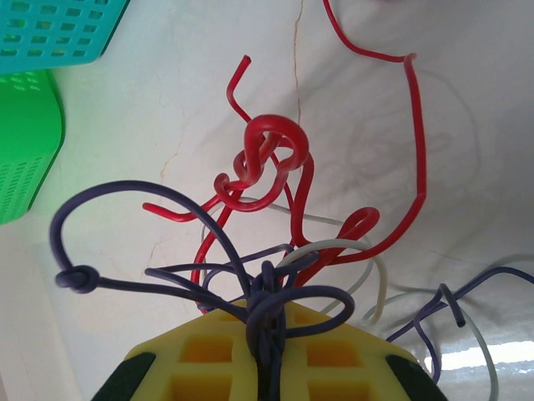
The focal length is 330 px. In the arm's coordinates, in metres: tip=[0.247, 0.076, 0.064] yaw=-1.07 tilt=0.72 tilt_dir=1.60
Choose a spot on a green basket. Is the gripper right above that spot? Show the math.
Green basket: pixel (30, 108)
Spot straight below the gripper: (348, 266)
Gap right in the image ≈ -0.258 m
Gap up in the image ≈ 0.078 m
Image right, in the arm's axes = (cos(yaw), sin(yaw)) = (cos(-1.07), sin(-1.07)) = (0.480, -0.877)
Image up, in the arm's axes = (-sin(yaw), cos(yaw)) = (0.877, 0.480)
Move = gap right × image right + gap up × image up = -0.258 × (0.480, -0.877) + 0.078 × (0.877, 0.480) = (-0.055, 0.264) m
New position = tip + move = (0.247, 0.076) + (-0.055, 0.264) = (0.192, 0.340) m
Length of the move = √((-0.055)² + 0.264²) = 0.270 m
Lined up (within 0.02 m)? 0.270 ≥ 0.02, so no
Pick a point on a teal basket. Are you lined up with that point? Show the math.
Teal basket: pixel (45, 33)
Spot straight below the gripper: (348, 266)
Gap right in the image ≈ -0.165 m
Gap up in the image ≈ 0.111 m
Image right, in the arm's axes = (cos(yaw), sin(yaw)) = (cos(-1.07), sin(-1.07)) = (0.480, -0.877)
Image up, in the arm's axes = (-sin(yaw), cos(yaw)) = (0.877, 0.480)
Move = gap right × image right + gap up × image up = -0.165 × (0.480, -0.877) + 0.111 × (0.877, 0.480) = (0.018, 0.198) m
New position = tip + move = (0.247, 0.076) + (0.018, 0.198) = (0.265, 0.274) m
Length of the move = √(0.018² + 0.198²) = 0.199 m
Lined up (within 0.02 m)? 0.199 ≥ 0.02, so no
